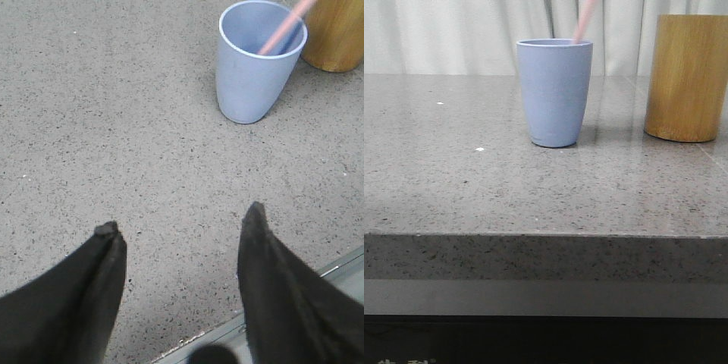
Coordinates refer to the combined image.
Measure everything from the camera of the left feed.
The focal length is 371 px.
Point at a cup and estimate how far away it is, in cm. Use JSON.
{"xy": [257, 68], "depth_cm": 32.0}
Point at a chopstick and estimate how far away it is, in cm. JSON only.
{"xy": [284, 31], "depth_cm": 34.4}
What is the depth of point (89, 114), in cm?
40.4
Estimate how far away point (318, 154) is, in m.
0.389
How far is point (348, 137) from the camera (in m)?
0.402
